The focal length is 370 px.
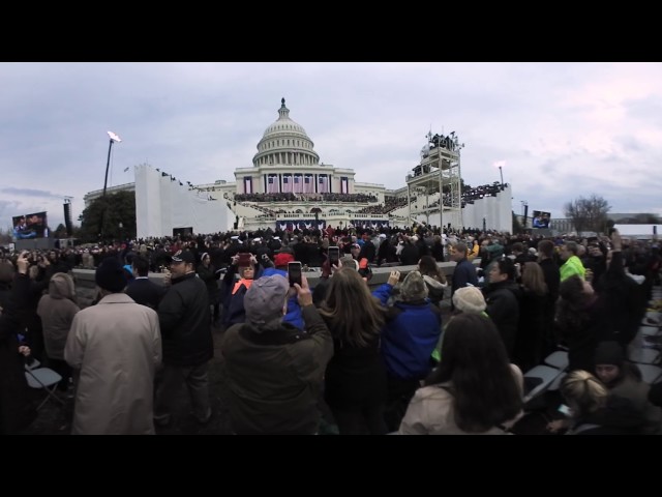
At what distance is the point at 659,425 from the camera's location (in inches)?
90.7

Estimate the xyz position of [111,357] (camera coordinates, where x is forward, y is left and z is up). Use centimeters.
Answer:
(270, 160, -79)

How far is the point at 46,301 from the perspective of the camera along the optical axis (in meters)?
4.55

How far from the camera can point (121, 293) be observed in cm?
293

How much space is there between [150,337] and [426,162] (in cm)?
3958

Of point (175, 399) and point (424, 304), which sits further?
point (175, 399)

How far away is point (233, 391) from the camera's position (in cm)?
238

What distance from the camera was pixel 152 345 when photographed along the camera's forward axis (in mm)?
2908

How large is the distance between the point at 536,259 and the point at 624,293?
2070 millimetres

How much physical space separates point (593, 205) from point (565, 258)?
110ft

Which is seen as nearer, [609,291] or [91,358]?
[91,358]

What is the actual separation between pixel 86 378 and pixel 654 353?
252 inches

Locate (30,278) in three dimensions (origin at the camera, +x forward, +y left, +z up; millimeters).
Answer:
(5000, 4057, -398)

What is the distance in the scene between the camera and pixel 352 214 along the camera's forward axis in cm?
4738

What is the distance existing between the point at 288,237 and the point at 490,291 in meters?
14.2

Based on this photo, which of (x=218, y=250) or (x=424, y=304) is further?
(x=218, y=250)

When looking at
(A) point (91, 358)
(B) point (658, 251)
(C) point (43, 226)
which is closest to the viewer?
(A) point (91, 358)

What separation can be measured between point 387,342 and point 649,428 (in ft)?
5.71

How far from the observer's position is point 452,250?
5.58m

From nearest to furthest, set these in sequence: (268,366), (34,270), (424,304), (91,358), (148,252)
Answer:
(268,366), (91,358), (424,304), (34,270), (148,252)

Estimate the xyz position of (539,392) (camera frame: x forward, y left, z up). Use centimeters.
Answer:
(349, -197, -136)

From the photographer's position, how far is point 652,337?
554 cm

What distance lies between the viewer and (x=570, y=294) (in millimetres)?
3695
